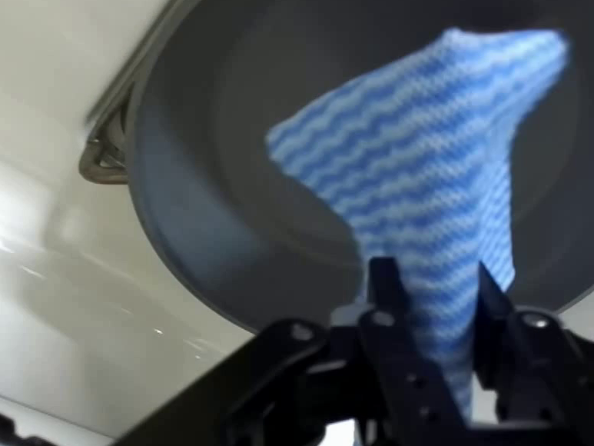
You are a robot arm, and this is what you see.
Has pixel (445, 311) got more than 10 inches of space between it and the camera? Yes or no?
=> No
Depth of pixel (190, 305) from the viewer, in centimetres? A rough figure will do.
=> 39 centimetres
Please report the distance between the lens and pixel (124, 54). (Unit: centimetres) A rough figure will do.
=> 27 centimetres
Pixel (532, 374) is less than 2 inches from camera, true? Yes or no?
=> No
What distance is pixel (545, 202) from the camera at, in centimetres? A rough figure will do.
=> 25 centimetres
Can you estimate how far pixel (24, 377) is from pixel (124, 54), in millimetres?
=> 250 millimetres
